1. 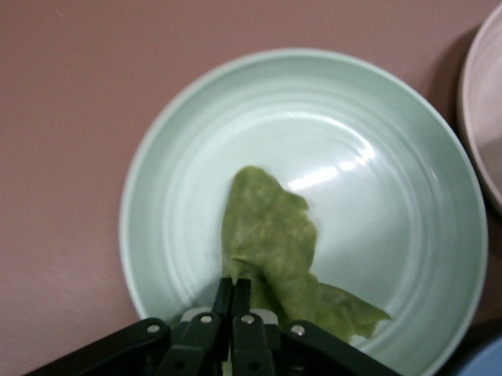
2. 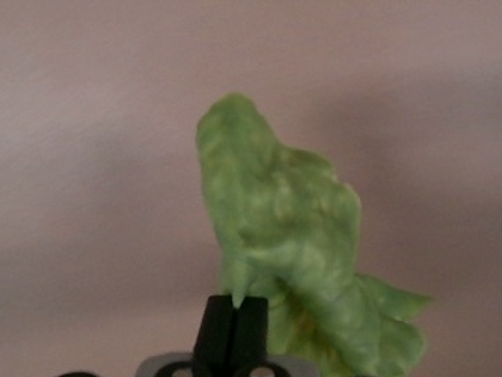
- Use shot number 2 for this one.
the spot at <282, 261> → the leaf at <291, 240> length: 0.007 meters
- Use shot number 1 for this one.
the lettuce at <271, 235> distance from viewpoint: 0.166 meters
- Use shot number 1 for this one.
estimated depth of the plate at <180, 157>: 0.177 meters
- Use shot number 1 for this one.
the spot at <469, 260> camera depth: 0.168 meters
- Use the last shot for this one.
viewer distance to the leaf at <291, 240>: 0.172 meters
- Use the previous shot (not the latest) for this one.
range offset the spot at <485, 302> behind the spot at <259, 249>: 0.025 meters
